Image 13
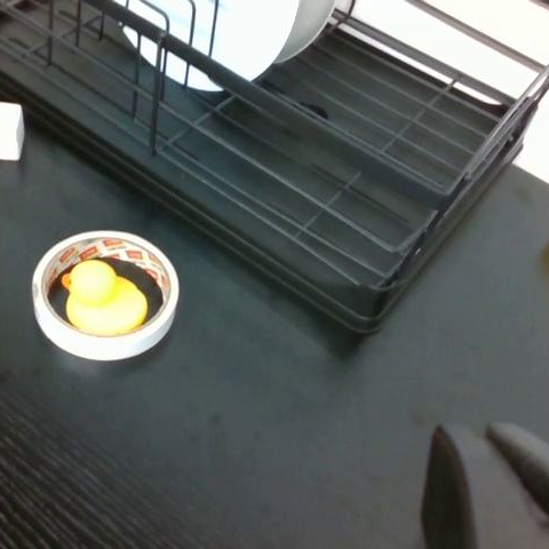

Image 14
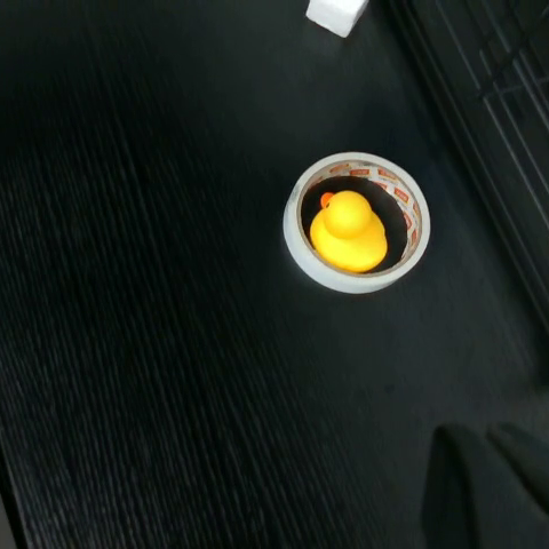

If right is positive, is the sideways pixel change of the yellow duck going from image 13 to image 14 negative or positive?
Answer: positive
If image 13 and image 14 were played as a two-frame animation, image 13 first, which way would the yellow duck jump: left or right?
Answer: right
